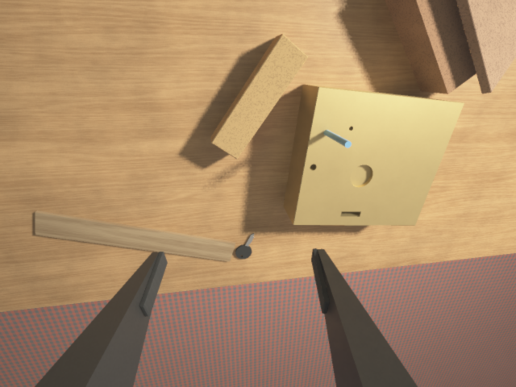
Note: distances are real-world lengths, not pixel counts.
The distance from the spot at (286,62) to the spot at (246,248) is 24 cm.
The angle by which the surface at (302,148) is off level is 90°.
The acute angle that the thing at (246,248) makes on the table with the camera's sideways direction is 82°.
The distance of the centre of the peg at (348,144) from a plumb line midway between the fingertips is 11 cm.
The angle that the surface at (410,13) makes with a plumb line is 0°.
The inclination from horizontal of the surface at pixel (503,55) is 25°.
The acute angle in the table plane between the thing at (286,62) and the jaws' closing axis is 53°.
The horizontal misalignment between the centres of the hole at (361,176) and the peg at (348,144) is 7 cm.
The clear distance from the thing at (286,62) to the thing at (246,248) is 12 cm.
